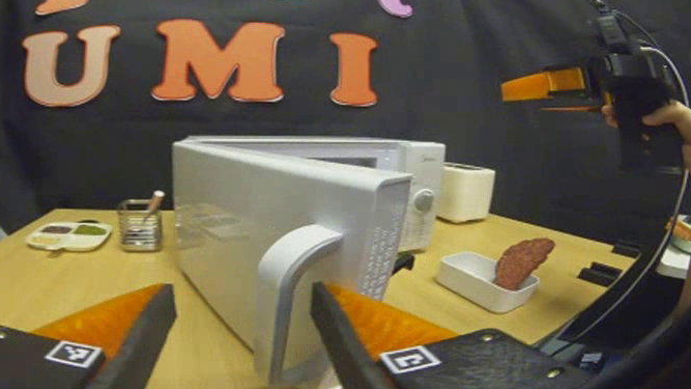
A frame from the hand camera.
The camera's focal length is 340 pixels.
[request] Which is the closer of the two, the small divided dish at (70, 235) or the surface at (289, 72)? Answer in a sentence.
[reply] The nearer to the camera, of the small divided dish at (70, 235) and the surface at (289, 72), is the small divided dish at (70, 235).
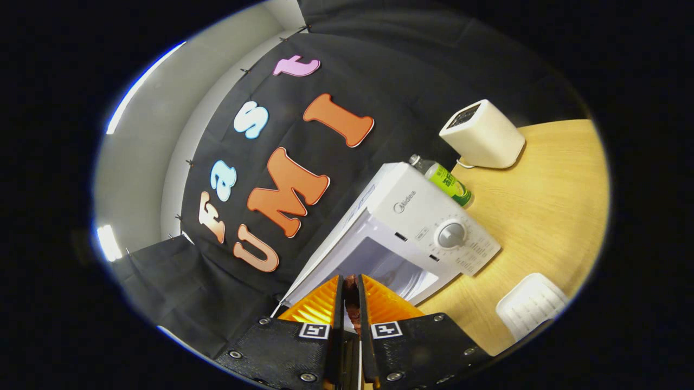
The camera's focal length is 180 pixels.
[request] Which is the closer of the two, the food at (351, 300) or the surface at (249, 248)? Answer in a sentence.
[reply] The nearer to the camera, of the food at (351, 300) and the surface at (249, 248), is the food at (351, 300).
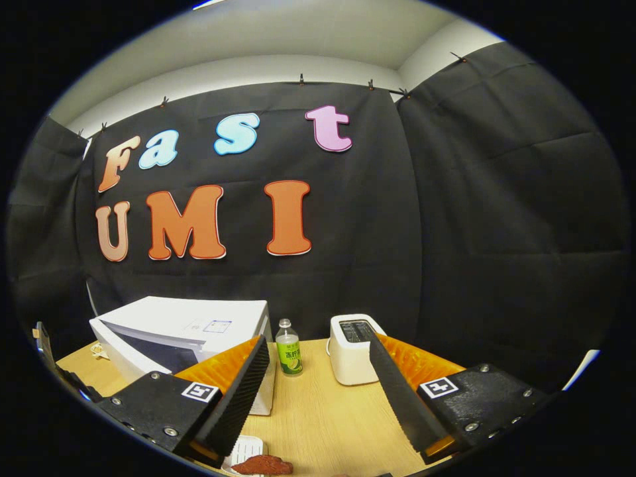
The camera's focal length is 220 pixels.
[request] Which is the closer of the two, the white microwave at (187, 324) or the white toaster at (350, 348)? Answer in a sentence.
[reply] The nearer to the camera, of the white microwave at (187, 324) and the white toaster at (350, 348), is the white microwave.
